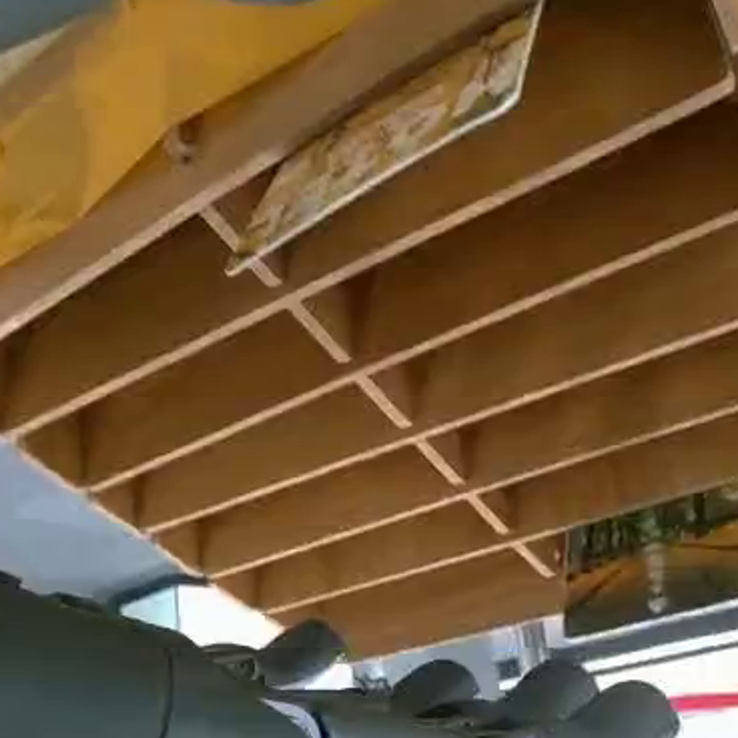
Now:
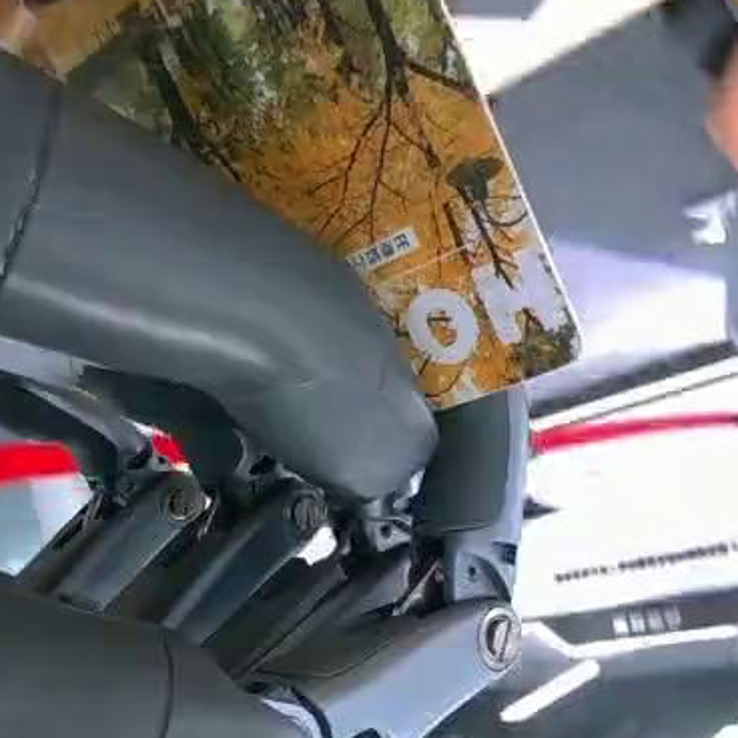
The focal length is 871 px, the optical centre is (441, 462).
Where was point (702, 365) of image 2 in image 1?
[728, 630]
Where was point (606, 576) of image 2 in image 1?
out of view
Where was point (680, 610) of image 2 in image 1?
out of view
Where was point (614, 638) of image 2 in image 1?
out of view
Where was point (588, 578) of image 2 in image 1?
out of view
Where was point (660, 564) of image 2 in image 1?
out of view
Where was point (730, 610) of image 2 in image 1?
out of view
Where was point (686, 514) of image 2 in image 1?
out of view
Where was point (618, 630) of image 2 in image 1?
out of view
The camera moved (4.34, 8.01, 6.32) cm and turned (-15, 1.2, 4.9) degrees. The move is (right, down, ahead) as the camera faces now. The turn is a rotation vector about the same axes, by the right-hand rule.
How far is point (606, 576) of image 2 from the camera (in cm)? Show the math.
Match in image 1: out of view, so can't triangulate
Estimated depth ≈ 828.8 cm
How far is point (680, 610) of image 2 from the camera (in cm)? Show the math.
Match in image 1: out of view, so can't triangulate
Estimated depth ≈ 787.4 cm
